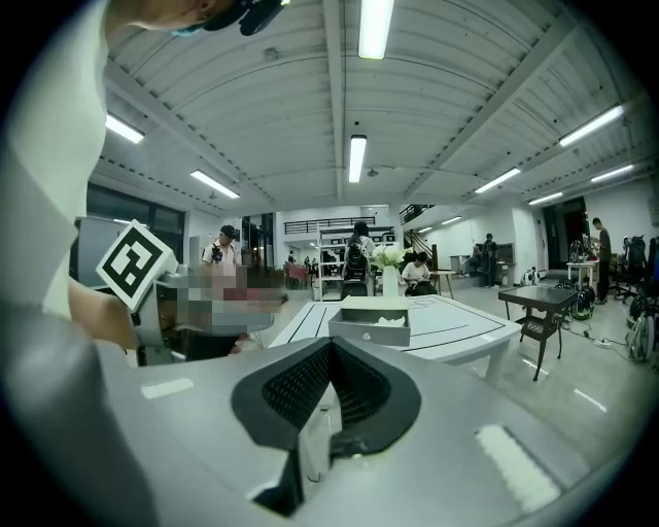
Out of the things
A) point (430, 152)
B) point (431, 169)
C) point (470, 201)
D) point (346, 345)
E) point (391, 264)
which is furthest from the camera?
point (470, 201)

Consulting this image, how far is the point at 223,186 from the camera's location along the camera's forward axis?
2.30 meters

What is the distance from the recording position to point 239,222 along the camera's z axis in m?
4.33

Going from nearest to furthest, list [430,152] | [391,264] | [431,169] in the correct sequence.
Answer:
[391,264], [430,152], [431,169]

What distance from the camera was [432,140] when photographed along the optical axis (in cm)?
181.6

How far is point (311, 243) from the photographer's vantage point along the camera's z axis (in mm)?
4253

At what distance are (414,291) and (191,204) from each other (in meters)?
5.50

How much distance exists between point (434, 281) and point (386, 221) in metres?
2.06

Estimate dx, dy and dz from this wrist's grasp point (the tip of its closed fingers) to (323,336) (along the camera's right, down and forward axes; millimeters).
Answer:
(-19, 189, 367)

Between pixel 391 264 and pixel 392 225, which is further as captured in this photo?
pixel 392 225

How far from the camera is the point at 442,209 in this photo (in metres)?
4.08

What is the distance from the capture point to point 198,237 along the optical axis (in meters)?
3.13

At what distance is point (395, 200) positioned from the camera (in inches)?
153.73

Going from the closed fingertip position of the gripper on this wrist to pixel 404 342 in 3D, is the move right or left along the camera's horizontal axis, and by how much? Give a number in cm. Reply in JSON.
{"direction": "right", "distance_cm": 20.2}

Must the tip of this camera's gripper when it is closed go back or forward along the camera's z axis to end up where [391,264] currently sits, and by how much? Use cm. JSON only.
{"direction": "forward", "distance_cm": 61.2}

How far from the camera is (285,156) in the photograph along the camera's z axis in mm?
2333

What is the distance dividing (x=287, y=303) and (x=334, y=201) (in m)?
2.94

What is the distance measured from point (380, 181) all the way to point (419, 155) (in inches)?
44.94

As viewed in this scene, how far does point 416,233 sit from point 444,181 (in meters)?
2.02

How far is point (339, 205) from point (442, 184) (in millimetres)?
2668

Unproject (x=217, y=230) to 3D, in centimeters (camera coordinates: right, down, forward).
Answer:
(-339.3, -93.4, 397.4)

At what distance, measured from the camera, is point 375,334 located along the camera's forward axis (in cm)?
39.8

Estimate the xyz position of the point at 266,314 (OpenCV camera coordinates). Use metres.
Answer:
(-0.073, 0.059, 0.161)

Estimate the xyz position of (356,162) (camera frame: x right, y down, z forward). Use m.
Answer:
(0.377, -1.511, 2.114)

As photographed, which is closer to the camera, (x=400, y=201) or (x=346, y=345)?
(x=346, y=345)

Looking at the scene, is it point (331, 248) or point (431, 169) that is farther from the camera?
point (331, 248)

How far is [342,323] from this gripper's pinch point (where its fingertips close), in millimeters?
362
